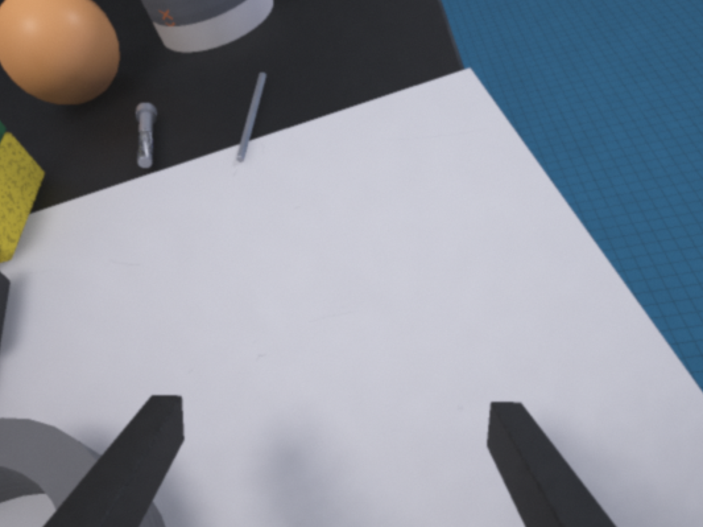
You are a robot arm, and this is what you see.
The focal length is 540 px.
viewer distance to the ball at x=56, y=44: 24.9 cm.
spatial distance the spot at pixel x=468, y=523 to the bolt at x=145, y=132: 20.7 cm.
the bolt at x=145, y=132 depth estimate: 24.4 cm.
